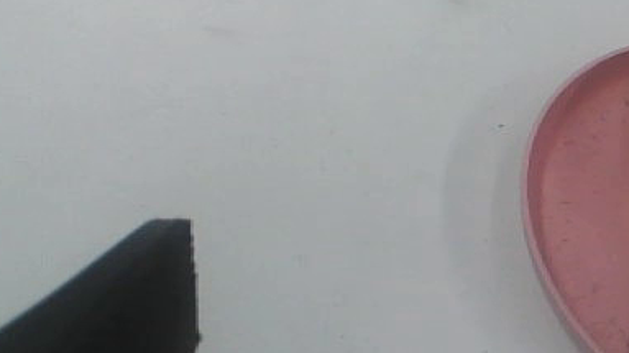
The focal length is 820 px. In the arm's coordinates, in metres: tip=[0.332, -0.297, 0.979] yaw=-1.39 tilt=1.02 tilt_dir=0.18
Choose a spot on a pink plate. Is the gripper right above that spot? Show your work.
Pink plate: at (605, 194)
Spot straight below the gripper: below the picture
Error right in the picture: about 0.100 m
Error up in the picture: about 0.151 m
Picture right, in the arm's axes = (cos(yaw), sin(yaw)) = (cos(-1.39), sin(-1.39)) = (0.180, -0.984)
Picture up, in the arm's axes = (-sin(yaw), cos(yaw)) = (0.984, 0.180)
Move = error right * picture right + error up * picture up = 0.100 * (0.180, -0.984) + 0.151 * (0.984, 0.180) = (0.167, -0.071) m
Target = tip + move = (0.332, -0.297) + (0.167, -0.071) = (0.499, -0.368) m
Distance to move = sqrt(0.167^2 + (-0.071)^2) = 0.181 m
Lined up (within 0.02 m)? 0.181 >= 0.02, so no
